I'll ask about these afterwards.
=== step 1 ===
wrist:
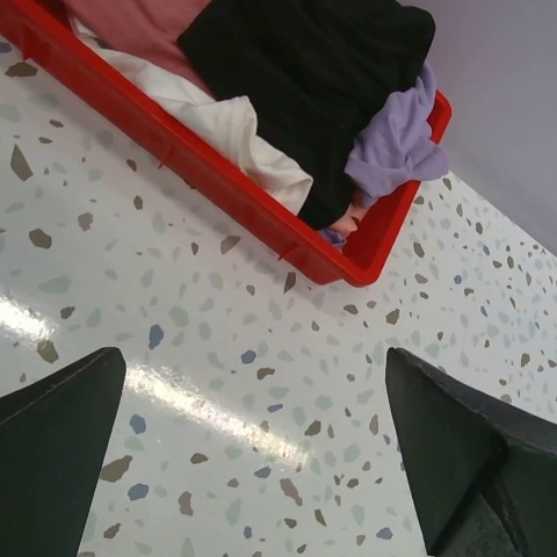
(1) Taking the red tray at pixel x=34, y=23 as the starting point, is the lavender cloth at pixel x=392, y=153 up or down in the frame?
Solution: down
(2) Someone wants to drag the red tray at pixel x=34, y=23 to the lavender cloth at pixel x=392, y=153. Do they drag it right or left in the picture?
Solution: right
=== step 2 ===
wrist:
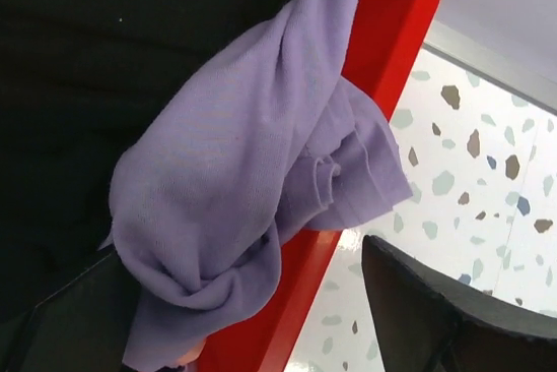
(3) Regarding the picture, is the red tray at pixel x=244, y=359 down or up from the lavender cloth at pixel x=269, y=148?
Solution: down
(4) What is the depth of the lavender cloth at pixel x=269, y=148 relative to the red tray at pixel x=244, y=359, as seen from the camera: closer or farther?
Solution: closer
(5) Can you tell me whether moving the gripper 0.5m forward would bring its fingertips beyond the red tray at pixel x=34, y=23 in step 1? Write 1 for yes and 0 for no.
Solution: 1
